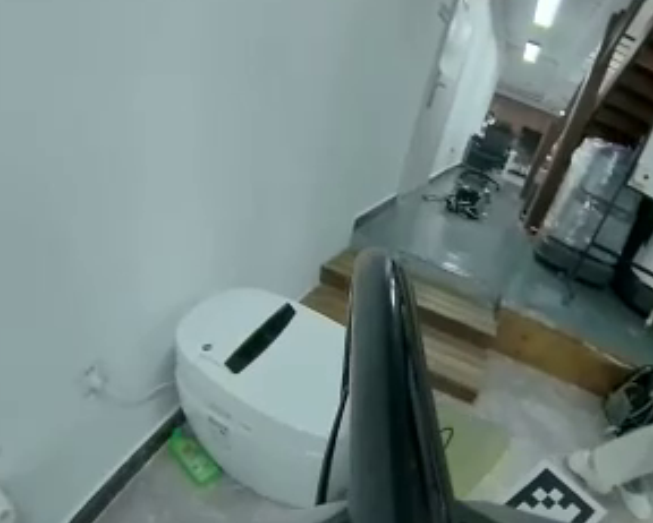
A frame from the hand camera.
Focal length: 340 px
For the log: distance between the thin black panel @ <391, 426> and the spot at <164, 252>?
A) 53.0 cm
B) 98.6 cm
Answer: B
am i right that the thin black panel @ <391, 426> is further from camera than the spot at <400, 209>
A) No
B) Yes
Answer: A
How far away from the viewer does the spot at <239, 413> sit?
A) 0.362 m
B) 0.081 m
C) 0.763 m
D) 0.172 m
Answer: C
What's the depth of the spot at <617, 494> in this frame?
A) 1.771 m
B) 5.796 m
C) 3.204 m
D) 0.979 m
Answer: D
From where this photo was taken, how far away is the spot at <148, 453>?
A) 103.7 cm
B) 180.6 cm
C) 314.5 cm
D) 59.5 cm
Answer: A
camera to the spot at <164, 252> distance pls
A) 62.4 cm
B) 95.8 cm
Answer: B
